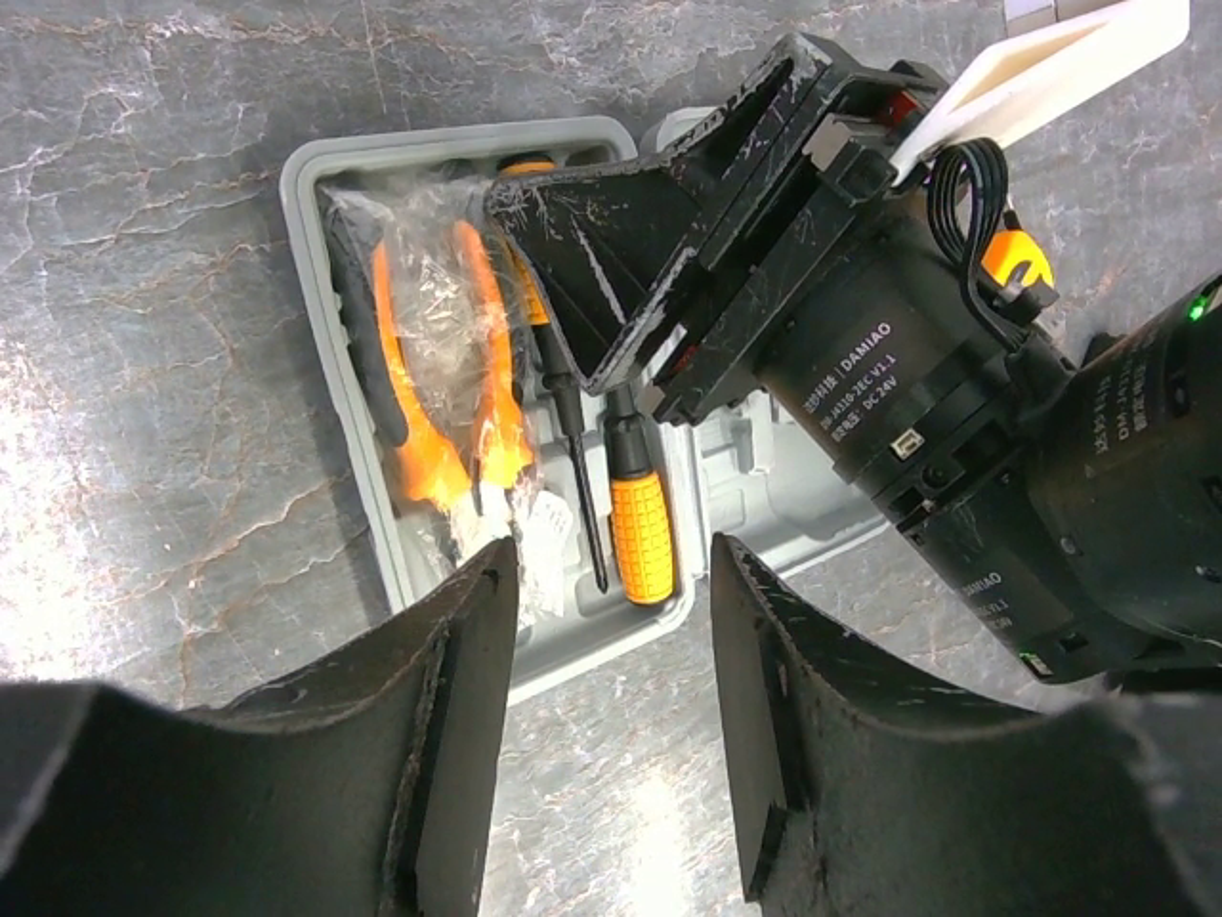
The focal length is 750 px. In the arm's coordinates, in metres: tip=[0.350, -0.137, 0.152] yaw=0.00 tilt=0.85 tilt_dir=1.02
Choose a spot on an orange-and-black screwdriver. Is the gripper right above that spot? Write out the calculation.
Orange-and-black screwdriver: at (644, 526)
Going straight down, the gripper lands at: (435, 468)
Error right in the picture ≈ 0.084 m
Error up in the picture ≈ -0.031 m
Picture right, in the arm's axes = (cos(yaw), sin(yaw)) = (cos(0.00), sin(0.00)) = (1.000, 0.000)
Picture up, in the arm's axes = (-sin(yaw), cos(yaw)) = (0.000, 1.000)
Move = error right * picture right + error up * picture up = 0.084 * (1.000, 0.000) + (-0.031) * (0.000, 1.000) = (0.084, -0.031) m
Goal = tip + move = (0.350, -0.137) + (0.084, -0.031) = (0.434, -0.168) m
Length of the move = sqrt(0.084^2 + (-0.031)^2) = 0.090 m
Lined up (within 0.02 m)? 0.090 >= 0.02, so no
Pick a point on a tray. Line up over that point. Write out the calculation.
Tray: at (327, 230)
Going straight down, the gripper lands at: (435, 468)
Error right in the picture ≈ -0.029 m
Error up in the picture ≈ 0.075 m
Picture right, in the arm's axes = (cos(yaw), sin(yaw)) = (cos(0.00), sin(0.00)) = (1.000, 0.000)
Picture up, in the arm's axes = (-sin(yaw), cos(yaw)) = (0.000, 1.000)
Move = error right * picture right + error up * picture up = -0.029 * (1.000, 0.000) + 0.075 * (0.000, 1.000) = (-0.029, 0.075) m
Goal = tip + move = (0.350, -0.137) + (-0.029, 0.075) = (0.321, -0.062) m
Length of the move = sqrt((-0.029)^2 + 0.075^2) = 0.080 m
Lined up before moving (within 0.02 m)? 0.080 >= 0.02, so no
